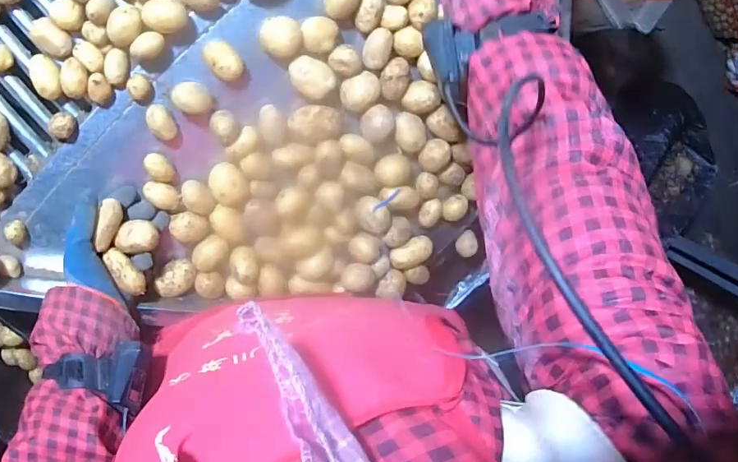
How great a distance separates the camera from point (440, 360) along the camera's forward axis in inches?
10.83

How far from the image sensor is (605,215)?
0.28 metres

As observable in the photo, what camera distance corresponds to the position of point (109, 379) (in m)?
0.42

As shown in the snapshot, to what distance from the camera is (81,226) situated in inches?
17.97

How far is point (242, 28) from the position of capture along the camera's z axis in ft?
1.60

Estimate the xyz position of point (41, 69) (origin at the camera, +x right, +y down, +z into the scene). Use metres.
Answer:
(-0.340, -0.160, 0.426)

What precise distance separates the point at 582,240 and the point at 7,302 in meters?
0.58

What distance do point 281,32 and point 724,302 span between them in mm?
1898

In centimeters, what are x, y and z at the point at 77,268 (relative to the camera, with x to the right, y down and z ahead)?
(-29.3, 4.6, 45.3)

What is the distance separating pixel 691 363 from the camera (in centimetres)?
21.0

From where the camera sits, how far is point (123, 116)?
493 mm

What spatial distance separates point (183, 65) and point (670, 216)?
1.53 m

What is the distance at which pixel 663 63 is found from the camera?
1.47 metres

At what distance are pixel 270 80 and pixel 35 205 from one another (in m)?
0.32

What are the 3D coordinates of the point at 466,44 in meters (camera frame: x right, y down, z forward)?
(0.089, -0.162, 0.422)

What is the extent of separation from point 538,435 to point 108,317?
40.6 centimetres

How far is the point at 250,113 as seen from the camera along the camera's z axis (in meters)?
0.53
